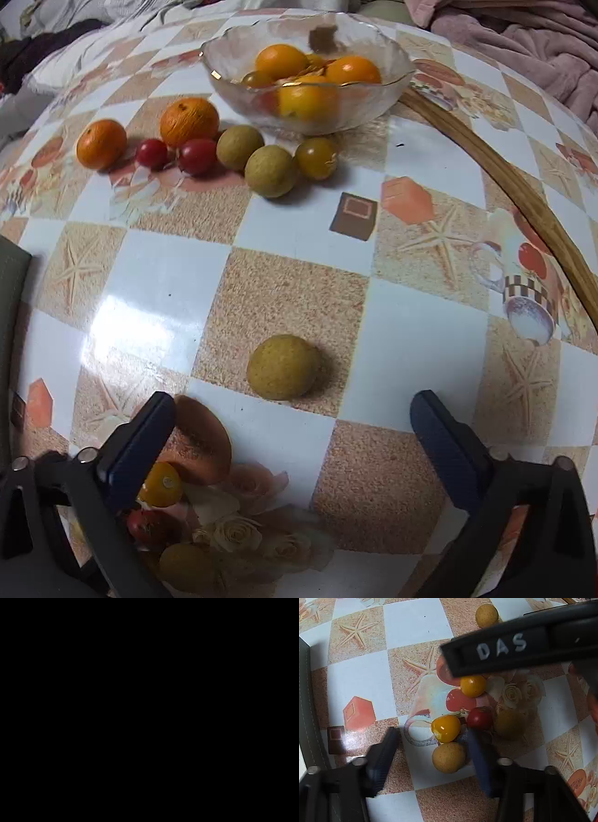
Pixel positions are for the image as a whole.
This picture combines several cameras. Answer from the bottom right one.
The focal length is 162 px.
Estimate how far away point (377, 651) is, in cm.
14.7
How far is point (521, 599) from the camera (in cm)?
18.4
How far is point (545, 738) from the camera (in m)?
0.13
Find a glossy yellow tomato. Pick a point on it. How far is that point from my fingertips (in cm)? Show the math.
Where the fingertips would meet: at (431, 730), depth ≈ 13.1 cm
Glossy yellow tomato: at (445, 728), depth ≈ 11.3 cm
Forward = object depth - fingertip depth = 11.3 - 13.1 = -1.8 cm
Right of the fingertips ≈ 1.0 cm
Down from the fingertips ≈ -0.6 cm
Straight-line distance = √(forward² + right² + down²) = √((-1.8)² + 1.0² + (-0.6)²) = 2.1 cm
